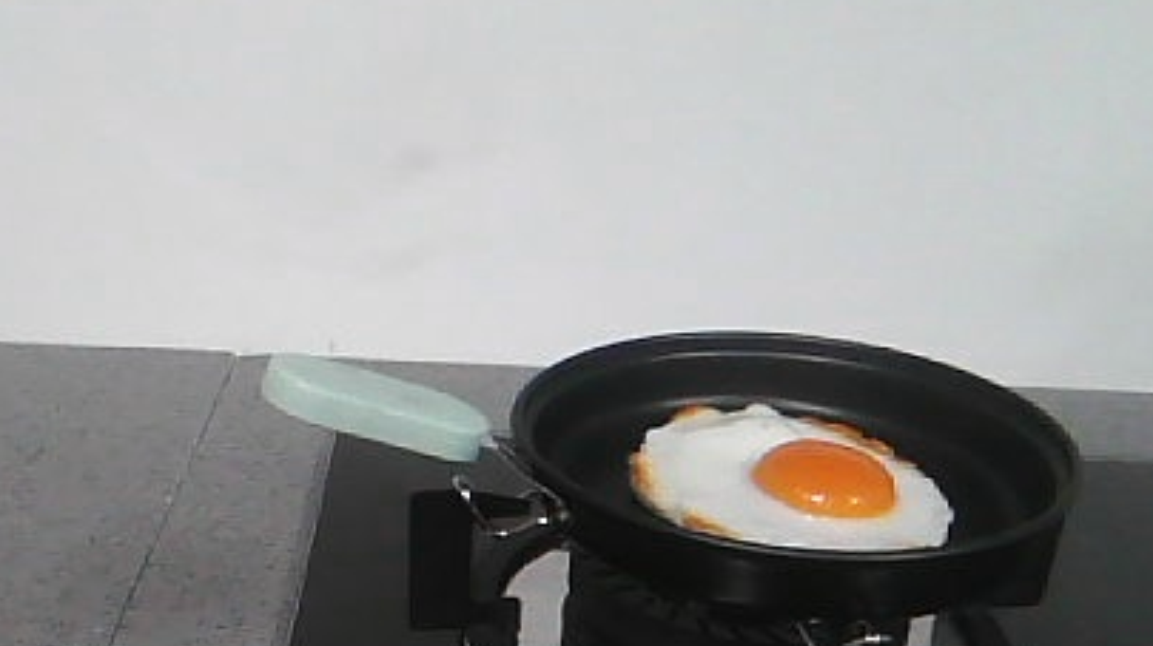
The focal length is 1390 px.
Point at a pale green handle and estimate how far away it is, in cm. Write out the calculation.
Pixel: (325, 394)
Edges: (267, 376), (486, 437)
Apparent size = √((486 − 267)² + (437 − 376)²) = 227 px
Actual size ≈ 6.2 cm
Depth = focal length × actual size / apparent size = 1390 × 6.2 / 227 = 38.0 cm
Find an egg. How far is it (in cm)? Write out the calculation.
Pixel: (755, 473)
Edges: (634, 452), (949, 505)
Apparent size = √((949 − 634)² + (505 − 452)²) = 319 px
Actual size ≈ 9.5 cm
Depth = focal length × actual size / apparent size = 1390 × 9.5 / 319 = 41.4 cm
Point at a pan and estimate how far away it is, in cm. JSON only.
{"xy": [1003, 459], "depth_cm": 44.0}
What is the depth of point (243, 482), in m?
0.59
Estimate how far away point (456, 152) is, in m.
0.68
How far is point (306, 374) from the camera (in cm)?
37.5
